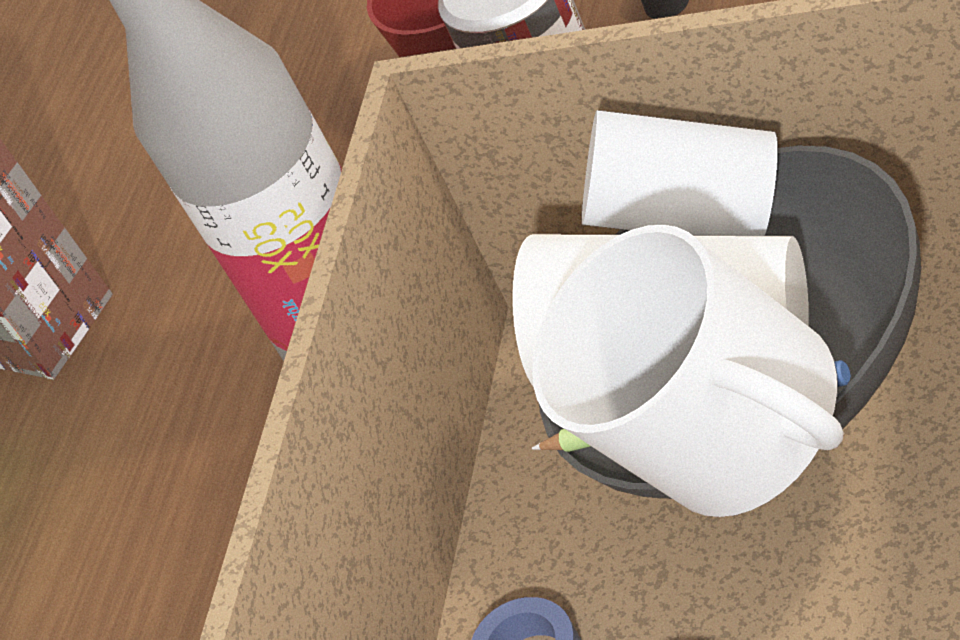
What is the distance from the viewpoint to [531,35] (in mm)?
985

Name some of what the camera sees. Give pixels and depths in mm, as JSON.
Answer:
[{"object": "cylinder", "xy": [679, 176], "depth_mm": 821}]

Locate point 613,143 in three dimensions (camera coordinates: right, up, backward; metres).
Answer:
(0.056, 0.074, -0.823)

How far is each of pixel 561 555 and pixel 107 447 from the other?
288 millimetres

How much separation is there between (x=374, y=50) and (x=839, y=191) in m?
0.43

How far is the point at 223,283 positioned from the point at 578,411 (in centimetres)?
41.8

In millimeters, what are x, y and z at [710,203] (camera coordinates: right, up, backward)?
(97, 49, -823)

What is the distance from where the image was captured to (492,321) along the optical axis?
0.99 meters

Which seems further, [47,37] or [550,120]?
[47,37]

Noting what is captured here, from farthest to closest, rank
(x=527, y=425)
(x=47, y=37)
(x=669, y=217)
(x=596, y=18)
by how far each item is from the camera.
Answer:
1. (x=47, y=37)
2. (x=596, y=18)
3. (x=527, y=425)
4. (x=669, y=217)

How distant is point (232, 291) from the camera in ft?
3.61

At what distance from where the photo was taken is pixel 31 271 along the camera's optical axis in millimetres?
1078

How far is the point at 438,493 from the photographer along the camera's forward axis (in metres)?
0.91

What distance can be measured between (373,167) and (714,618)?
249mm

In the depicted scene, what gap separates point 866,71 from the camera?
0.85m

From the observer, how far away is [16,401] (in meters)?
1.10

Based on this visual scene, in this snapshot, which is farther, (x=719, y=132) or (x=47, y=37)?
(x=47, y=37)

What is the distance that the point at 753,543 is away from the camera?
2.836 feet
